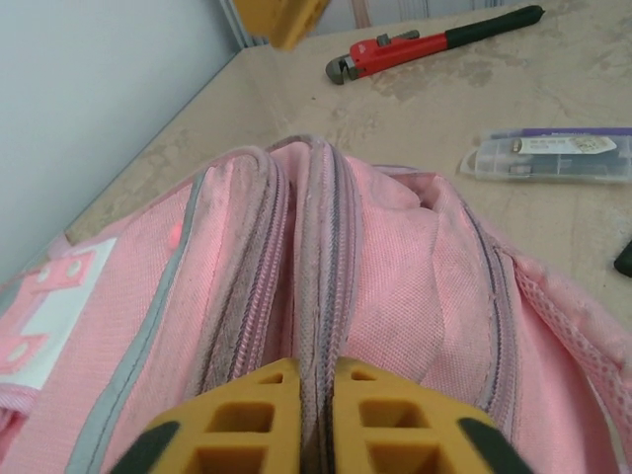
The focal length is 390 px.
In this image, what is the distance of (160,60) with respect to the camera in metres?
0.703

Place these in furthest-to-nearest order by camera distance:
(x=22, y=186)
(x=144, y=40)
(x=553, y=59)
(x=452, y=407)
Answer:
(x=144, y=40), (x=22, y=186), (x=553, y=59), (x=452, y=407)

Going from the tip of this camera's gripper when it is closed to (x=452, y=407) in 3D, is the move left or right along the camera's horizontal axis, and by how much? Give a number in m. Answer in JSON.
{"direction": "right", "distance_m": 0.024}

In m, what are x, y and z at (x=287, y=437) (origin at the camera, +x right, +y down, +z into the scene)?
(-0.004, 0.032, 0.061)

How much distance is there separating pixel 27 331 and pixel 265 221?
21.0 centimetres

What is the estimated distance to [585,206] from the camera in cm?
28.8

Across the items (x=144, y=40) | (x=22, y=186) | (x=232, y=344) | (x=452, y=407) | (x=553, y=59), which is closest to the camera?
(x=452, y=407)

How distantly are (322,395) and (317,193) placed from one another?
0.054 m

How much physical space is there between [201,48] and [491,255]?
0.819 m

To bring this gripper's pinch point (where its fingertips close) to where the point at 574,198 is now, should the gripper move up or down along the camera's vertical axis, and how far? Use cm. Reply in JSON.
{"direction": "up", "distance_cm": 6.2}

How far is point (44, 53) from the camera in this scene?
53.1 cm

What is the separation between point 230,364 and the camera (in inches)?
3.84

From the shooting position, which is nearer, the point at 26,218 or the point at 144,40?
the point at 26,218

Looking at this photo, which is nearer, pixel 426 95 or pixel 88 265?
pixel 88 265

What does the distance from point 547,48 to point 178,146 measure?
496mm

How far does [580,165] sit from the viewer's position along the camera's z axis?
0.298 meters

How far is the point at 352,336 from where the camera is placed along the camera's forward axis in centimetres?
9.6

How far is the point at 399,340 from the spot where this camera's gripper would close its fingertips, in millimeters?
24

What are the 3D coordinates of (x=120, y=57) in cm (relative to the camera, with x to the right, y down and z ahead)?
(-31.7, -29.3, 63.2)

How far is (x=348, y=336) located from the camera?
95 mm

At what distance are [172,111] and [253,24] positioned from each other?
56.1cm

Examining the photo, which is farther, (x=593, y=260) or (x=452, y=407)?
(x=593, y=260)

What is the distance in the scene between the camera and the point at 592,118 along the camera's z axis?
0.348m

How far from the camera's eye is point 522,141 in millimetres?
329

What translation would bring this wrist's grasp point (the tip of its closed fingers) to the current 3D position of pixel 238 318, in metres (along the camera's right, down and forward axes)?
(-0.020, -0.012, 0.009)

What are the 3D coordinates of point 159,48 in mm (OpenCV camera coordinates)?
(-279, -340, 699)

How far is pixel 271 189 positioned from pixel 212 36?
83.3 cm
